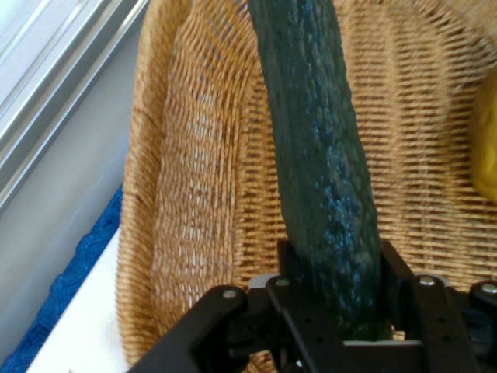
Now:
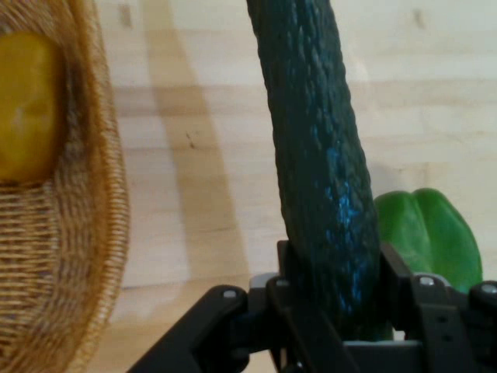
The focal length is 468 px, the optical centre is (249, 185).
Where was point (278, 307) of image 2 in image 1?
on the gripper
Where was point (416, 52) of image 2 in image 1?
out of view
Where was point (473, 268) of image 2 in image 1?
out of view
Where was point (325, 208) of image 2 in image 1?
moved
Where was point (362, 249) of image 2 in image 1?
moved
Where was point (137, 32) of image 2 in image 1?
out of view
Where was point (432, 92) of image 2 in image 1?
out of view
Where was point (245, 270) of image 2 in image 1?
out of view
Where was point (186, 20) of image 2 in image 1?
out of view
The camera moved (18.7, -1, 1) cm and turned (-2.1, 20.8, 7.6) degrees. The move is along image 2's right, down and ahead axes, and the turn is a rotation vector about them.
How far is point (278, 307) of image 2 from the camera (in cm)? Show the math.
In image 1: it moves with the camera, so can't triangulate
Depth by eye ~ 12.2 cm
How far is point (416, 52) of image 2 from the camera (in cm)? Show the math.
In image 1: out of view, so can't triangulate
Depth by eye ~ 39.5 cm
